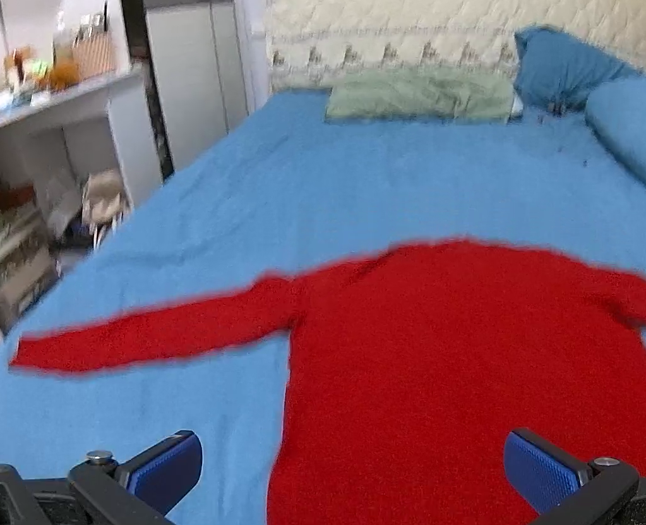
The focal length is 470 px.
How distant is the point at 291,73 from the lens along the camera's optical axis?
2.02 metres

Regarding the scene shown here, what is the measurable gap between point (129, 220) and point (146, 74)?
748 mm

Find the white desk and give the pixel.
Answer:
(43, 110)

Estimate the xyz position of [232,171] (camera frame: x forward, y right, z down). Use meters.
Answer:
(1.164, -0.230, -0.235)

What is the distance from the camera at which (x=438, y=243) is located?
741 millimetres

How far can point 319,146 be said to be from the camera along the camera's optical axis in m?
1.28

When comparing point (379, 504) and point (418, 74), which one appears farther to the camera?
point (418, 74)

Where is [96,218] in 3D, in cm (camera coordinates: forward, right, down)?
(127.8, -67.5, -14.9)

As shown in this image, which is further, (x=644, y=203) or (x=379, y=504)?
(x=644, y=203)

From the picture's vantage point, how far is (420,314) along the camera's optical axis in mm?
572

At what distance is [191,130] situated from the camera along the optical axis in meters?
1.75

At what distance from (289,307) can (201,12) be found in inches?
64.00

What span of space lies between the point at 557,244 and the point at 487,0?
1417 millimetres

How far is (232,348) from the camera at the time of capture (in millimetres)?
562

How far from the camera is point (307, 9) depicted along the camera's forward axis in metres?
1.87

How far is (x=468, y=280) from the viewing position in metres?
0.64

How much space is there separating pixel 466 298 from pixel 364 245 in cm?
22.4
